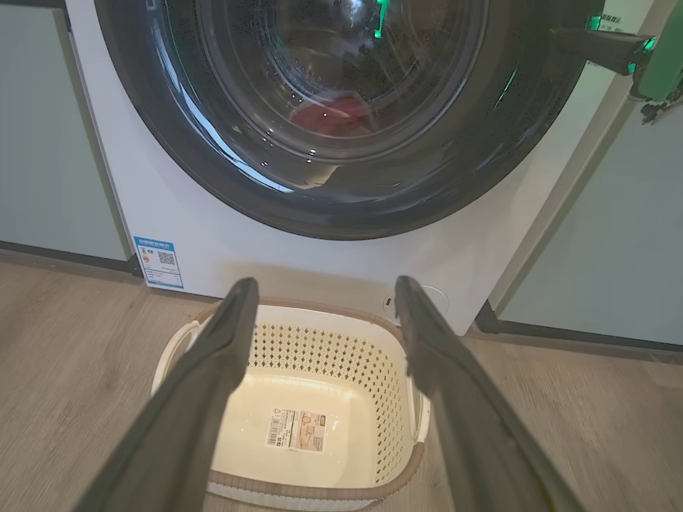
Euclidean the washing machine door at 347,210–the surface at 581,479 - 21.2 inches.
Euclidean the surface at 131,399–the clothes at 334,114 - 20.4 inches.
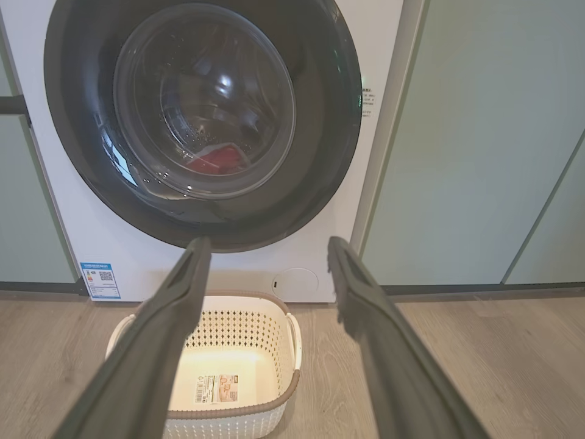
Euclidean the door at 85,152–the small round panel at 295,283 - 20.4 inches.
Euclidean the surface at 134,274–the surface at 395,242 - 24.0 inches.
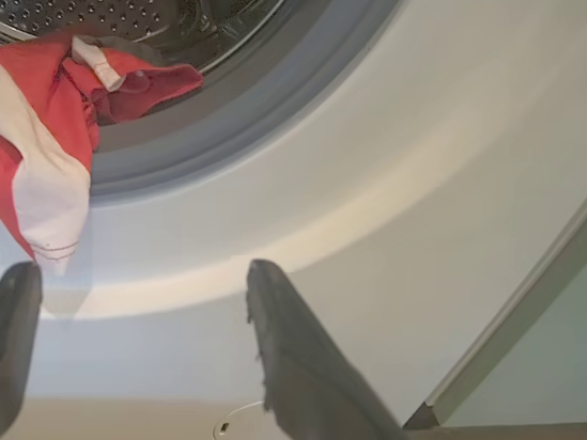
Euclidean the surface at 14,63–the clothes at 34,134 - 1.8 inches.
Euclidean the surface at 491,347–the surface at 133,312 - 11.1 inches.
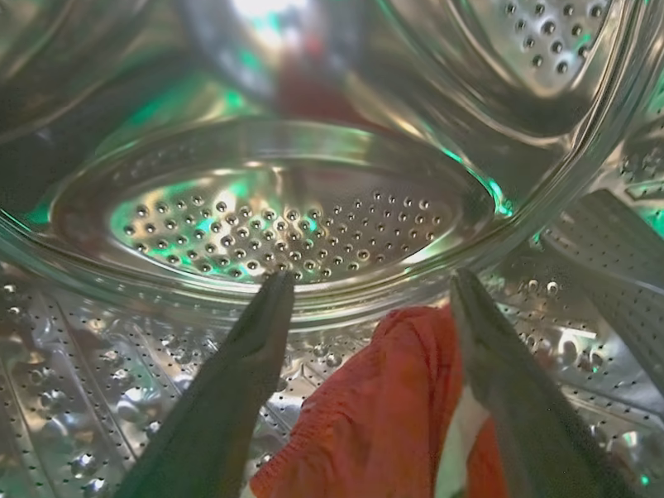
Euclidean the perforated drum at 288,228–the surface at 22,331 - 7.1 inches.
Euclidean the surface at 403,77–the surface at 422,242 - 5.5 inches.
